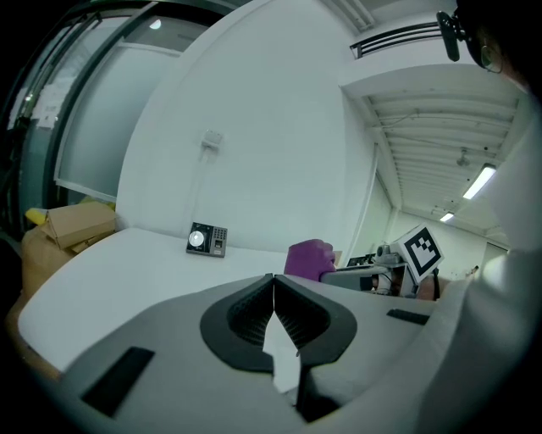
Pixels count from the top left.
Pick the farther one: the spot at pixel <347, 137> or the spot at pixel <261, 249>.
the spot at pixel <347, 137>
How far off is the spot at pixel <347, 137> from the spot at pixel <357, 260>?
~2809 millimeters
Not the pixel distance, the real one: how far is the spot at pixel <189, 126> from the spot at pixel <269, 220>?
~713 millimeters
